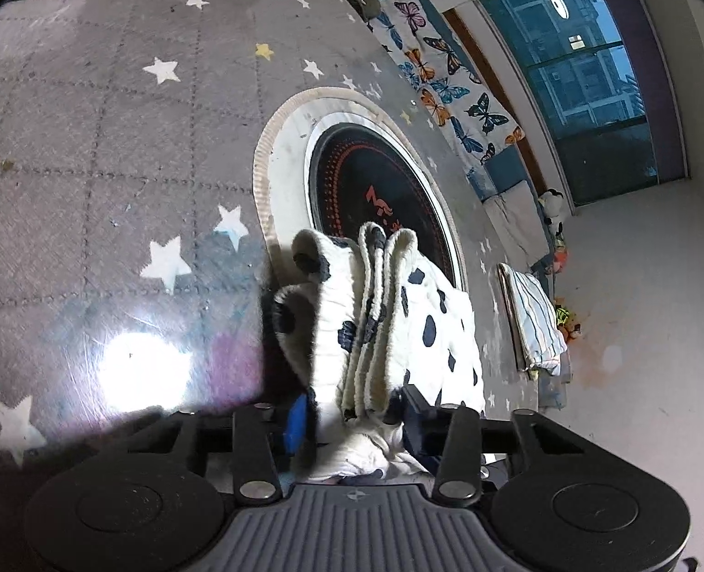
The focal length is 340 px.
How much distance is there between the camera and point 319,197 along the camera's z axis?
9.44 inches

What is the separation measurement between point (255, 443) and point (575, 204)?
11.415 ft

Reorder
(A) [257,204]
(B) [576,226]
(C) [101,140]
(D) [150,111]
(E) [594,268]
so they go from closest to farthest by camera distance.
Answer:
(C) [101,140] → (D) [150,111] → (A) [257,204] → (E) [594,268] → (B) [576,226]

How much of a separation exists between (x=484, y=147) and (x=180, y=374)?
2.027m

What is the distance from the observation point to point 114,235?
0.387 feet

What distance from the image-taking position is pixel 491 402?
1.353 feet

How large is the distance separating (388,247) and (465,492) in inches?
5.44

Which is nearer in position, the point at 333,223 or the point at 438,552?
the point at 438,552

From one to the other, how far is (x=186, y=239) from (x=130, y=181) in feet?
0.132

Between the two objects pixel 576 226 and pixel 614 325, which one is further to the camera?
pixel 576 226

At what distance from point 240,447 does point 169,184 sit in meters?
0.130

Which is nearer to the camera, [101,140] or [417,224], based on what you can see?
[101,140]

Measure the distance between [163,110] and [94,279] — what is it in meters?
0.100

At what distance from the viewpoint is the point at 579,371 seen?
1.793m

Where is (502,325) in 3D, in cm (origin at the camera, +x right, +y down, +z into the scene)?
(25.3, 6.4, 53.6)

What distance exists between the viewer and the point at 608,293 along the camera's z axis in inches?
78.07

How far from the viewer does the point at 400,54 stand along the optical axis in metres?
1.420

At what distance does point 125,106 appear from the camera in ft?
0.421

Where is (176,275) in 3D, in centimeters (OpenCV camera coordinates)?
(-7.8, -0.6, 13.8)

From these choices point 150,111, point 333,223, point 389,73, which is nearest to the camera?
point 150,111

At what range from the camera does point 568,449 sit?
67 millimetres

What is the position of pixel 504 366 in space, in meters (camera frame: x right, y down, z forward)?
(0.242, 0.126, 0.497)

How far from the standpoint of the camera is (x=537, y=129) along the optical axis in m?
2.194
